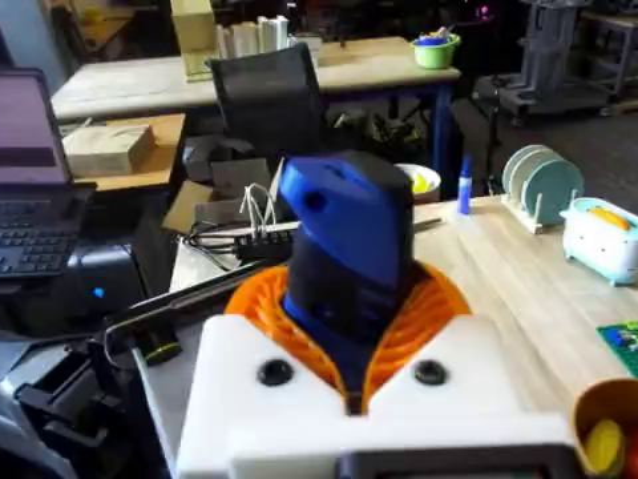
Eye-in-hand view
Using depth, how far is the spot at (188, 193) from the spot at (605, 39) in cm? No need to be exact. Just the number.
387
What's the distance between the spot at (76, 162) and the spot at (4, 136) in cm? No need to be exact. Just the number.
32
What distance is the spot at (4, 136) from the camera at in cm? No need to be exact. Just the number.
103
